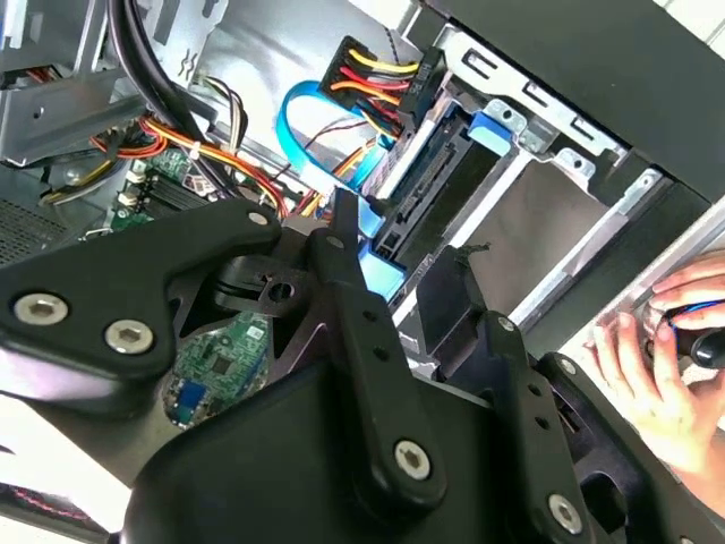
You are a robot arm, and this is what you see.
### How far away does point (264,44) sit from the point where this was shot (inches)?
Approximately 12.0 in

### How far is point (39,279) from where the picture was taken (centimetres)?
Approximately 6.6 cm

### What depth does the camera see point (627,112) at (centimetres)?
Approximately 15.2 cm

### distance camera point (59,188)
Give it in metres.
Approximately 0.338 m

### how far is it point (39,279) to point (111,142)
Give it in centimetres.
Approximately 26.2 cm

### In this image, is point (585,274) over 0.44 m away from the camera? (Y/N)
N

